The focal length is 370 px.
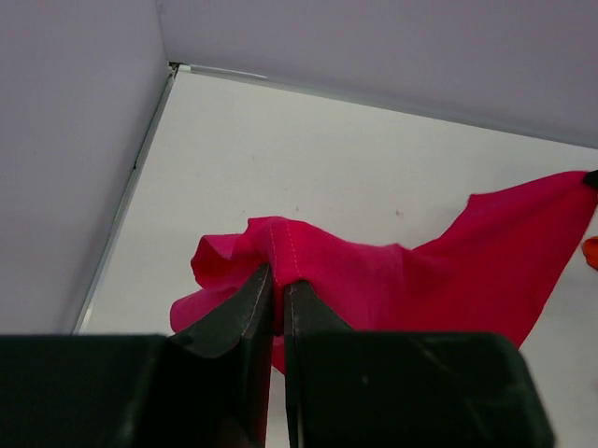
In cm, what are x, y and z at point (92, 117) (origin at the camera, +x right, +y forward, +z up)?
(-29.6, 52.9, 16.5)

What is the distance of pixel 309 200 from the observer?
2.216 feet

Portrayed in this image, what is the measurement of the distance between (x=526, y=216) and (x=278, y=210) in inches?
14.97

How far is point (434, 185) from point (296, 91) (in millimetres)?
351

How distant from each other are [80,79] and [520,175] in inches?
32.18

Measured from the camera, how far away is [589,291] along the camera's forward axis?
0.663 meters

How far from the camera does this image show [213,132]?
28.16 inches

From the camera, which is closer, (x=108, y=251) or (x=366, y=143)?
(x=108, y=251)

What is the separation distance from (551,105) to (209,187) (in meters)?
0.739

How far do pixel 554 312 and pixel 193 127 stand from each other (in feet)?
2.452

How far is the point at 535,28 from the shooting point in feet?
2.072

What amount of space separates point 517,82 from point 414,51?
0.227 meters

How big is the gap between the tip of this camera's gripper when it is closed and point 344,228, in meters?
0.519

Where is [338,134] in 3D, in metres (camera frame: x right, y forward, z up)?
(0.089, 0.749, 0.195)

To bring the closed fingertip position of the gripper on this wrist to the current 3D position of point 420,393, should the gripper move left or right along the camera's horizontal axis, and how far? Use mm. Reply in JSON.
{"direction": "right", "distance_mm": 16}

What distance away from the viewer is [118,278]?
57.3 cm

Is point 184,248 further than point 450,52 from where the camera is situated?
No

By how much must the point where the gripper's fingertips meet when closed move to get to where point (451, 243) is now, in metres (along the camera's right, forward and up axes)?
(0.192, 0.285, 0.001)

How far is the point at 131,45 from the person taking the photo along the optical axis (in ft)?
1.997

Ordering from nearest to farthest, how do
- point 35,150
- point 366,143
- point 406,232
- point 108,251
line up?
point 35,150
point 108,251
point 406,232
point 366,143

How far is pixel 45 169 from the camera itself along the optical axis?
44.1 cm

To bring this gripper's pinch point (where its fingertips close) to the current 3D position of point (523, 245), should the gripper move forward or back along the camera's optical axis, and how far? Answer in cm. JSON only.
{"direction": "forward", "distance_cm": 27.8}

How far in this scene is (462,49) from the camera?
0.684 meters

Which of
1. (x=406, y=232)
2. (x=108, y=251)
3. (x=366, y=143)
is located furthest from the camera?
(x=366, y=143)

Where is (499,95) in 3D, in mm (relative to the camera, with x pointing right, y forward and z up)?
(433, 766, 285)

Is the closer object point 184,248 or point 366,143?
point 184,248

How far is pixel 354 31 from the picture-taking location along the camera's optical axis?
0.678 m
